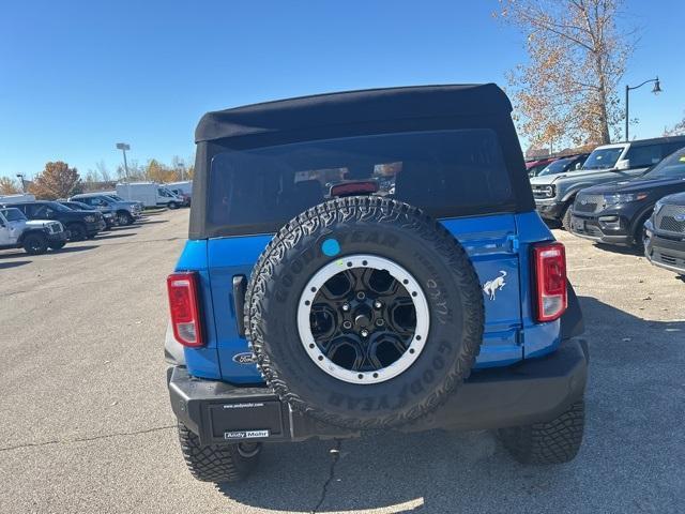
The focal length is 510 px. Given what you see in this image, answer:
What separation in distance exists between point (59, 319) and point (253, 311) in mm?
6628

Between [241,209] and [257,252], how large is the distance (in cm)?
28

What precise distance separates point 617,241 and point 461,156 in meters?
6.73

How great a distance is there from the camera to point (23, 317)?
7871 mm

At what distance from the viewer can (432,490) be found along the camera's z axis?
2721mm

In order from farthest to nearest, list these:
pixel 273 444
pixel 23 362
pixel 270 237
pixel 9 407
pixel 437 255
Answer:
pixel 23 362
pixel 9 407
pixel 273 444
pixel 270 237
pixel 437 255

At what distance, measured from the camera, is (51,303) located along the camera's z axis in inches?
344

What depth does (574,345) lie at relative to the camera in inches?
100

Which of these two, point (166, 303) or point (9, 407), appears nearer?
point (9, 407)

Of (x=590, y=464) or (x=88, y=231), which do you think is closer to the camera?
(x=590, y=464)

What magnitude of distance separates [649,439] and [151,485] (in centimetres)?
294

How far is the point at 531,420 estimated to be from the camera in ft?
7.64

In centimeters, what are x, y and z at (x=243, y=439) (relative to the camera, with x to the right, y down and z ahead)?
(-45, 84, 234)

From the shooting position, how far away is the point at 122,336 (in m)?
6.21

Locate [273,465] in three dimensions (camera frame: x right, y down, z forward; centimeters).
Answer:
(-42, 126, 309)

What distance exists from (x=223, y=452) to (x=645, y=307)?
16.0 ft

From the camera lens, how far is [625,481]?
8.72 feet

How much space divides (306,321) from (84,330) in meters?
5.71

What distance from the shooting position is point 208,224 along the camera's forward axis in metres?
2.50

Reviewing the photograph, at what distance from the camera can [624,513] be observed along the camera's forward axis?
2.42 meters

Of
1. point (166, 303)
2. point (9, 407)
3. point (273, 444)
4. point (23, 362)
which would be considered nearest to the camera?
point (273, 444)

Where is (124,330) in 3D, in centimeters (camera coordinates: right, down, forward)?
(-278, 94, 650)

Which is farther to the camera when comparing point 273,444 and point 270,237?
point 273,444
